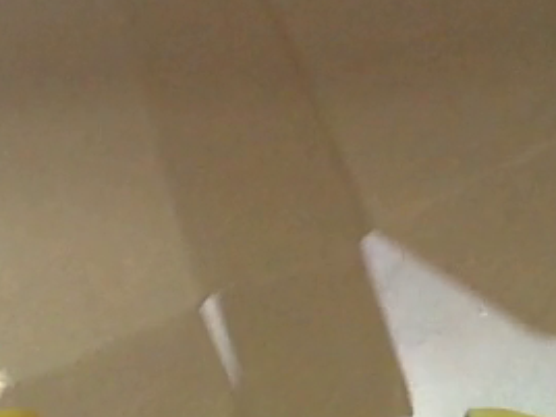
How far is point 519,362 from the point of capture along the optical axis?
42.3 centimetres

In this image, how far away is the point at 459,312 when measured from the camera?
17.46 inches

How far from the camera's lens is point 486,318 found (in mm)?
430

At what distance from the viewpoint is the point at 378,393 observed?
181 millimetres

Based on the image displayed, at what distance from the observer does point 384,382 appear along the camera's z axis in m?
0.182

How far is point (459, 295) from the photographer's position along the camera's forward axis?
1.437ft

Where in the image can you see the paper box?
(102, 59)
